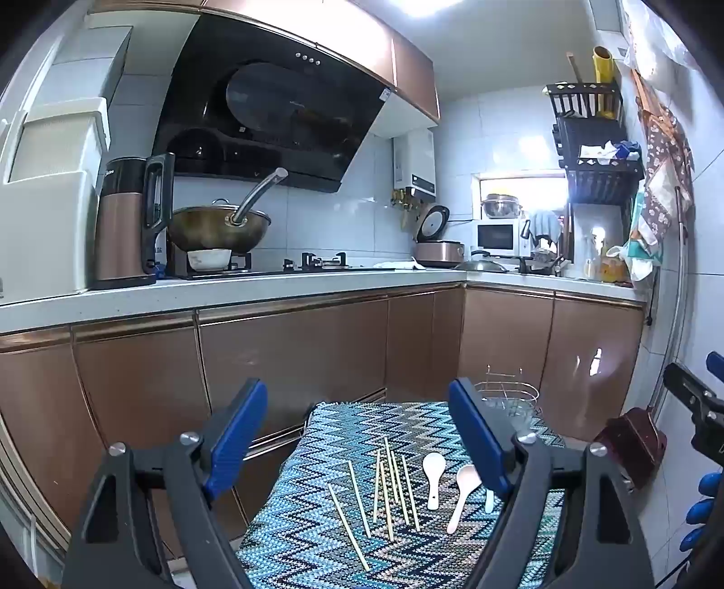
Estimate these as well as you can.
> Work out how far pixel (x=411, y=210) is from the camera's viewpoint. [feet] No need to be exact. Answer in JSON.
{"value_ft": 6}
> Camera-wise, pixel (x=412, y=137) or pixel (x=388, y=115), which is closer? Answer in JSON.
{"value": "pixel (x=388, y=115)"}
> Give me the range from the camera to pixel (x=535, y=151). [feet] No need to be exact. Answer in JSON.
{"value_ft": 4}
